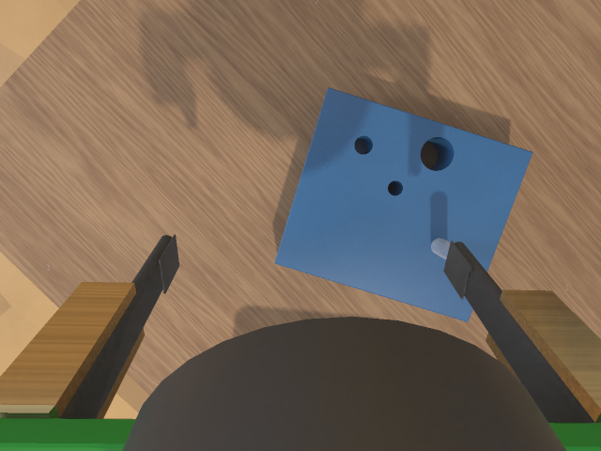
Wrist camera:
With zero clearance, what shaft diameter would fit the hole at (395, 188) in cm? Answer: 0.8
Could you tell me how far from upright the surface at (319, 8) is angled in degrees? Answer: 90
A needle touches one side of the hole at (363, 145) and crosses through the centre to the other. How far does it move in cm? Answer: 1.0
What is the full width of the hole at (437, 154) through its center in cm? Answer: 1.7
